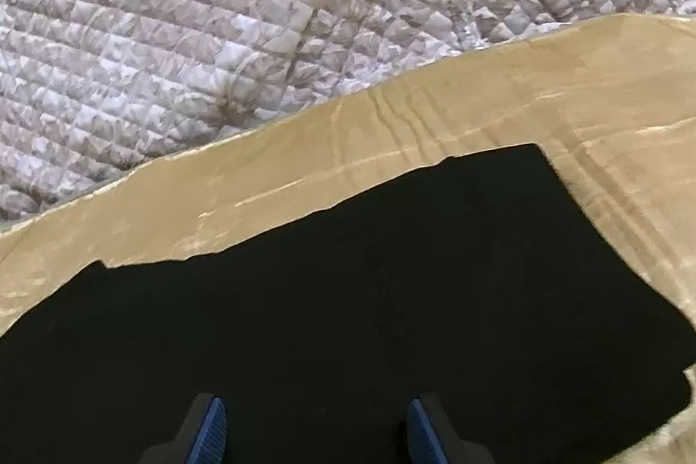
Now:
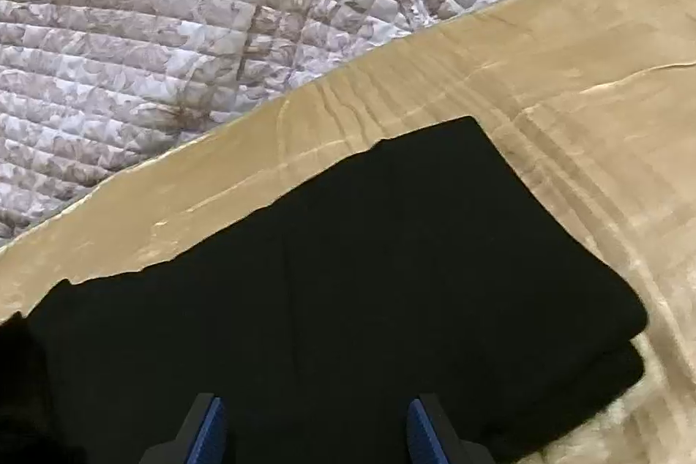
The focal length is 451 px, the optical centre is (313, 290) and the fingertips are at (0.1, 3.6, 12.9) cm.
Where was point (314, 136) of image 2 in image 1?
[370, 145]
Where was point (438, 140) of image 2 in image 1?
[506, 164]
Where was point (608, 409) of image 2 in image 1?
[657, 432]
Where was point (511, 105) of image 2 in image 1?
[570, 137]
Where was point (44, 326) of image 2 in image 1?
[69, 306]
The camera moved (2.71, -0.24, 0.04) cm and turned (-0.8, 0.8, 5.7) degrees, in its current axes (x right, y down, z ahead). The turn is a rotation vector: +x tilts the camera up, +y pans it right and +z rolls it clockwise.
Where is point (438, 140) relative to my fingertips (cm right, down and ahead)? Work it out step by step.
In image 1: (506, 164)
Lens distortion: too large to triangulate
Depth ≈ 20.9 cm
Right of the camera ≈ 6.2 cm
Down from the camera ≈ -7.4 cm
From the fingertips = (right, down, depth) - fingertips = (6.2, -7.4, 20.9) - (0.1, 3.6, 12.9) = (6.1, -11.0, 8.0) cm
Between the fingers? no
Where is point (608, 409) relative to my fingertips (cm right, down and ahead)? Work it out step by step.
In image 1: (657, 432)
Lens distortion: too large to triangulate
Depth ≈ 11.5 cm
Right of the camera ≈ 9.2 cm
Down from the camera ≈ 3.7 cm
From the fingertips = (right, down, depth) - fingertips = (9.2, 3.7, 11.5) - (0.1, 3.6, 12.9) = (9.1, 0.1, -1.4) cm
Between the fingers? no
